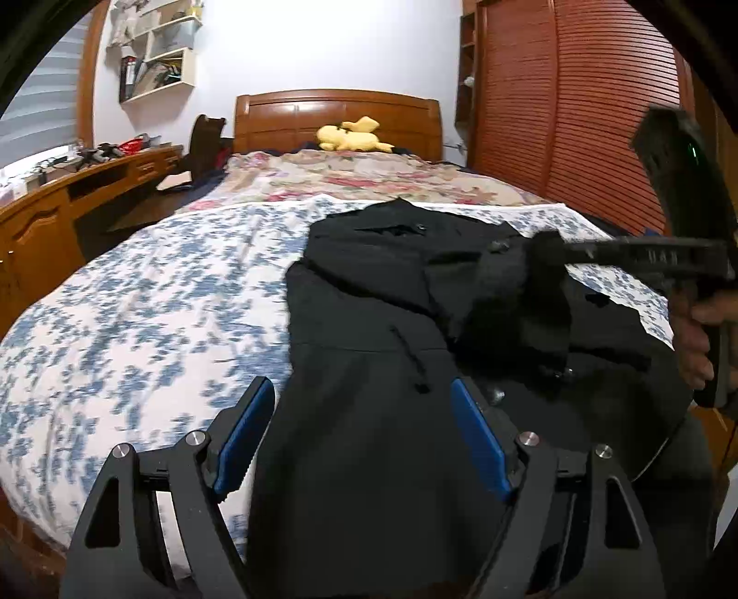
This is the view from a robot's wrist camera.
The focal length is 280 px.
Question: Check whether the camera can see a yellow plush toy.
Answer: Yes

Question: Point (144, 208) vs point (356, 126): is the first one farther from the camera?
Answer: No

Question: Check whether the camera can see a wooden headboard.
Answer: Yes

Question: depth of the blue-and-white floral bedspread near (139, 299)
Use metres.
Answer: Approximately 0.299m

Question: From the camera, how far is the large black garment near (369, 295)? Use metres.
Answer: Approximately 0.314m

